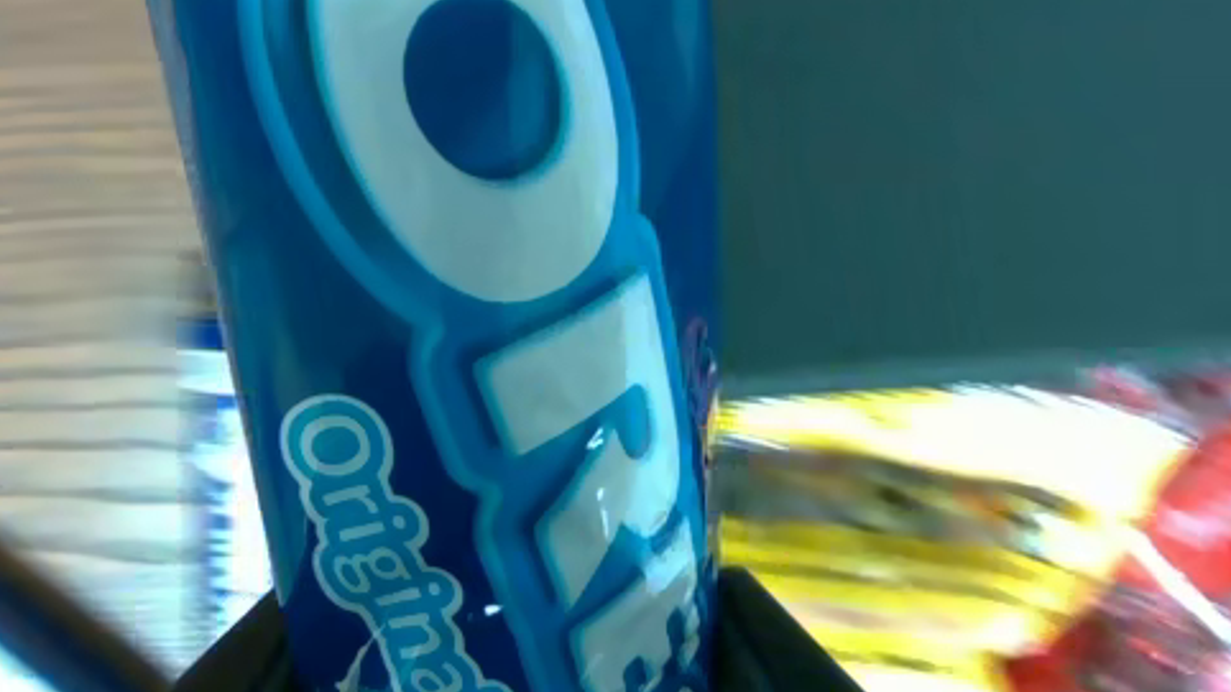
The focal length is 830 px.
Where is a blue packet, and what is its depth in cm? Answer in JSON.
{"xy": [432, 11], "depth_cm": 5.4}
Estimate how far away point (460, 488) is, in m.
0.062
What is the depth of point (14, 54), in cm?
20.1
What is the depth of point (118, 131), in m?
0.207
